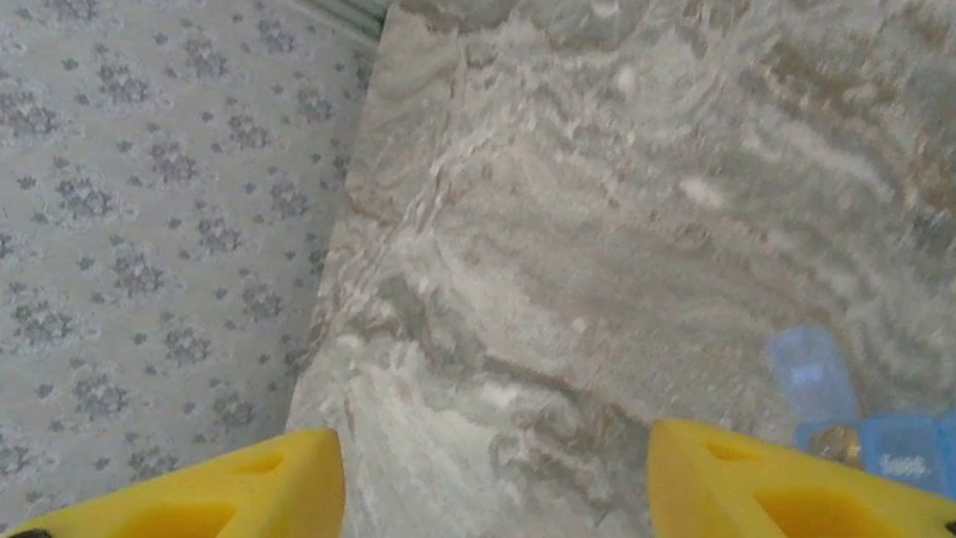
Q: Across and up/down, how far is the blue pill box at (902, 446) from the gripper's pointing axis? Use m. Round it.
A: right by 0.17 m / down by 0.13 m
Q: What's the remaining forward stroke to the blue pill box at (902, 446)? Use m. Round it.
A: ~0.13 m
